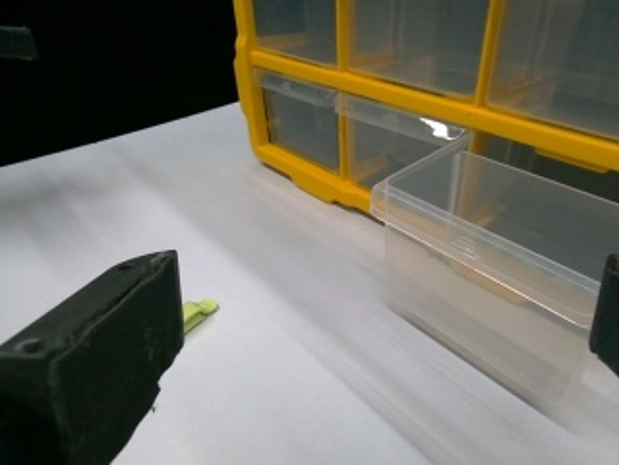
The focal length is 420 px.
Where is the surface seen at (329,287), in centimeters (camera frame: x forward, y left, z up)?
(30.4, -1.5, -4.0)

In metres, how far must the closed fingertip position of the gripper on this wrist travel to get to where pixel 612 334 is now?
0.06

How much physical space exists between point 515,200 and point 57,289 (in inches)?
12.80

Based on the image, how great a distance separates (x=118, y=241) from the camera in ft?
1.22

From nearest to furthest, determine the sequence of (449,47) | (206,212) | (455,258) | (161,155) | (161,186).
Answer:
(455,258), (449,47), (206,212), (161,186), (161,155)

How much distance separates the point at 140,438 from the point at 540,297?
20.6cm

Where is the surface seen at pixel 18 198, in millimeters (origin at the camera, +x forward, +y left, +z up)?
(452, 295, 35)

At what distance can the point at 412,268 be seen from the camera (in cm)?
22.6

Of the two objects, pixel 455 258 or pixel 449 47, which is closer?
pixel 455 258

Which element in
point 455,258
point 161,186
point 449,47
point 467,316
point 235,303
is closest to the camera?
point 455,258

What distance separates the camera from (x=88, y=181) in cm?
47.1

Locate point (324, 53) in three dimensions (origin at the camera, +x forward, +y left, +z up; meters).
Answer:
(0.336, -0.012, 0.143)

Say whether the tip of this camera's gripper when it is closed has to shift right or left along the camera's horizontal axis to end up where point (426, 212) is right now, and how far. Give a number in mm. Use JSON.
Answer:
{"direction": "right", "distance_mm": 37}

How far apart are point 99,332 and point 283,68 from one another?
0.35 m

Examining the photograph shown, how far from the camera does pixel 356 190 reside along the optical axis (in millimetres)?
368

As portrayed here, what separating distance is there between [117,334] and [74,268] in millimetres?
317

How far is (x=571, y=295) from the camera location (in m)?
0.15

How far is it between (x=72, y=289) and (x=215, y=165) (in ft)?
0.69

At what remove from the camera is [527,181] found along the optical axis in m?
0.22

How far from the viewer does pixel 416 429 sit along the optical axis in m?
0.21

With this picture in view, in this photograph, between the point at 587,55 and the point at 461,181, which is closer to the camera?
the point at 587,55

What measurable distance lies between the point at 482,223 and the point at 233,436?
0.621 feet

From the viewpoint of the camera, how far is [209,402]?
0.778 feet

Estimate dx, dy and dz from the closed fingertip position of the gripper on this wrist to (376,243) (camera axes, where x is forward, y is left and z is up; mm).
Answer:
(231, -37, -2)

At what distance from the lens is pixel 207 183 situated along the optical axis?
1.475ft

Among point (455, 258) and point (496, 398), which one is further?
point (496, 398)

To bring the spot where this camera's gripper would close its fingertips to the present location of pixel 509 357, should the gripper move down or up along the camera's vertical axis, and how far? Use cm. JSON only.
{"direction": "down", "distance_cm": 5.5}
